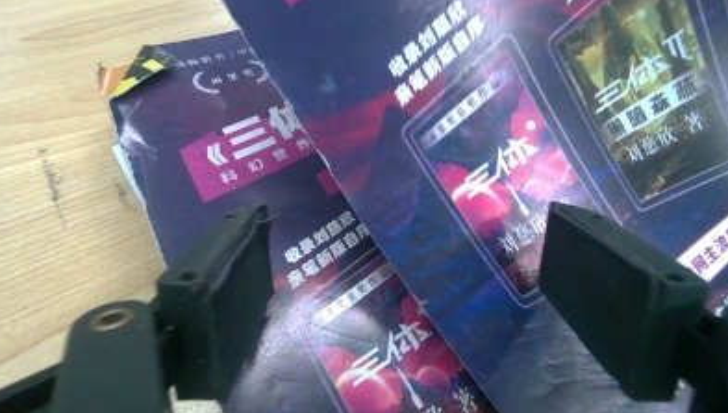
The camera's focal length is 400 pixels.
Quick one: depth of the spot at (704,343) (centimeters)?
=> About 6 cm
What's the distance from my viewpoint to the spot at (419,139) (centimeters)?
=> About 11 cm
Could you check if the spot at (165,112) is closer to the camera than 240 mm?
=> Yes
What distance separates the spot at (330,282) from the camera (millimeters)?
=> About 116 mm
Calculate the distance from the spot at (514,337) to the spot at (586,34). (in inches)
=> About 3 in
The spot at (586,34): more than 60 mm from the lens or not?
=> Yes
